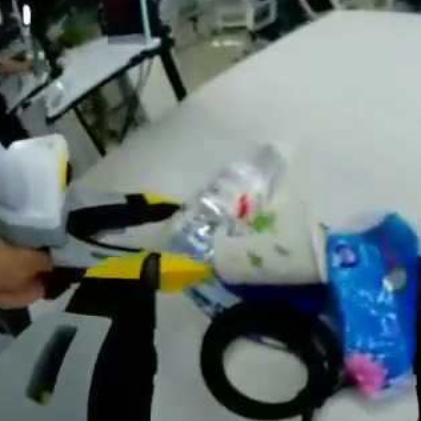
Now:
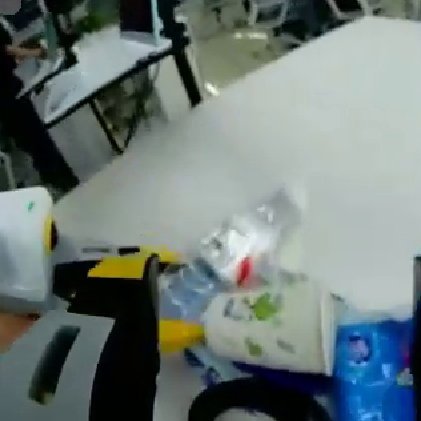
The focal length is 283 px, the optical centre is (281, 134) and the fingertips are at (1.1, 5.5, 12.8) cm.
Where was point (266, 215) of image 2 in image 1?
[256, 164]
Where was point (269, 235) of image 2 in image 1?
[261, 179]
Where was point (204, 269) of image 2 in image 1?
[204, 219]
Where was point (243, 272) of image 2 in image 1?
[241, 208]
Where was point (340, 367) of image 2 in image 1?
[332, 273]
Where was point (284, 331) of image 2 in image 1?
[280, 238]
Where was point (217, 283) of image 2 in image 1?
[219, 222]
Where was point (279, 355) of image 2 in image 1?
[277, 261]
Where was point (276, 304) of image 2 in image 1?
[272, 216]
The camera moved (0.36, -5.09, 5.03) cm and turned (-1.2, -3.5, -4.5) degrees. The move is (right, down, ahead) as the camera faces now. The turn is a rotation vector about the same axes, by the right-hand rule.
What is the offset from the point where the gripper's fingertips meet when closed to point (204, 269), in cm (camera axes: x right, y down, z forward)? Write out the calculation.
Same point in image 1: (204, 219)
Lens distortion: too large to triangulate
Depth by eye ~ 24.5 cm
Right of the camera ~ -7.5 cm
Down from the camera ~ 13.2 cm
Offset = (right, down, depth) - fingertips = (-7.5, 13.2, 24.5) - (1.1, 5.5, 12.8) = (-8.6, 7.7, 11.7) cm
Between the fingers? no
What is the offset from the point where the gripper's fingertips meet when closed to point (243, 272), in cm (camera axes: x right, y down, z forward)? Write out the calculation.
Same point in image 1: (241, 208)
Lens distortion: too large to triangulate
Depth by eye ~ 20.4 cm
Right of the camera ~ -3.1 cm
Down from the camera ~ 11.0 cm
Offset = (right, down, depth) - fingertips = (-3.1, 11.0, 20.4) - (1.1, 5.5, 12.8) = (-4.2, 5.5, 7.6) cm
Between the fingers? no
